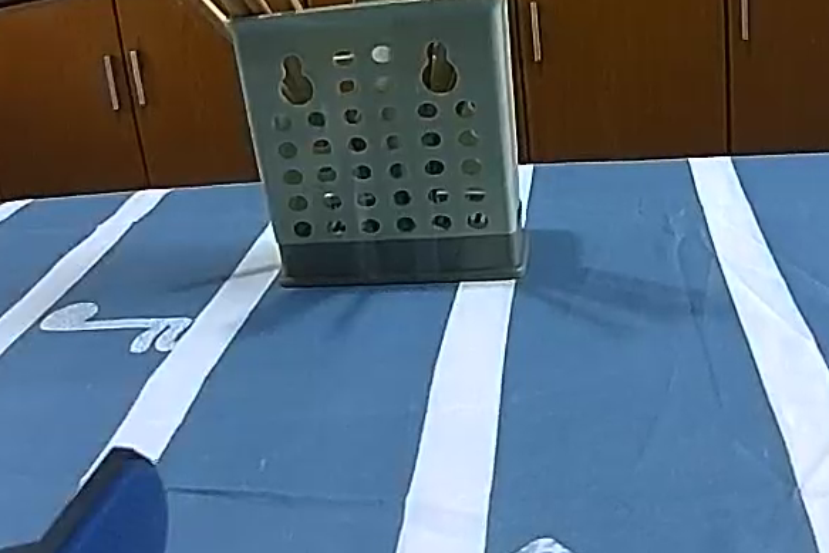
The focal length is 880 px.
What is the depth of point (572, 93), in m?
1.591
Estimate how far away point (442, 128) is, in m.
0.409
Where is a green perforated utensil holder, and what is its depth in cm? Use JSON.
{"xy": [377, 105], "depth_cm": 40.6}
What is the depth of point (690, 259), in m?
0.441
